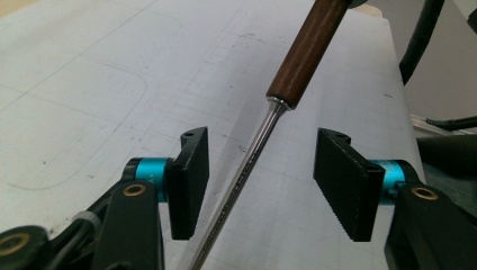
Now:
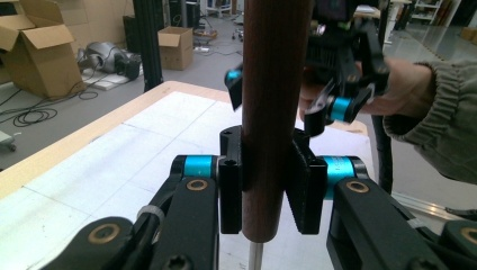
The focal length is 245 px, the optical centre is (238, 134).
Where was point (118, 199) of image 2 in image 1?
[67, 75]
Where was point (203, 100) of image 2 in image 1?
out of view
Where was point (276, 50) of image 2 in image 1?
moved
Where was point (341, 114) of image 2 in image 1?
moved
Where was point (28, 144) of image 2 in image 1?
out of view
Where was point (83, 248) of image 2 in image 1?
on the gripper
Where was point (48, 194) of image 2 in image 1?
out of view
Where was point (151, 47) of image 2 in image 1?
out of view
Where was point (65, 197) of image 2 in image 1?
out of view
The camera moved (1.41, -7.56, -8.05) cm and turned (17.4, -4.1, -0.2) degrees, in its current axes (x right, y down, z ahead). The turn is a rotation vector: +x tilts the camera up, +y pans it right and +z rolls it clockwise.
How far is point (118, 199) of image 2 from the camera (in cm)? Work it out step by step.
Match in image 1: (67, 75)
Lens distortion: small
Corrected for the turn = (67, 75) rotated by (-17.4, 4.1, 0.2) degrees = (96, 151)
Parallax in y = 151 - 199 = -48 px
Pixels from centre = 151 - 134 = 17 px
Depth = (focal length * move down - pixels from centre * move ahead) / parallax = (245 * (-7.56) - 17 * (-8.05)) / (-48) = (-1852.2 - (-136.85)) / (-48) = -1715.35 / (-48) = 35.7 cm
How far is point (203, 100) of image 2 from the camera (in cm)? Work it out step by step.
Match in image 1: out of view, so can't triangulate
Estimated depth ≈ 63.5 cm
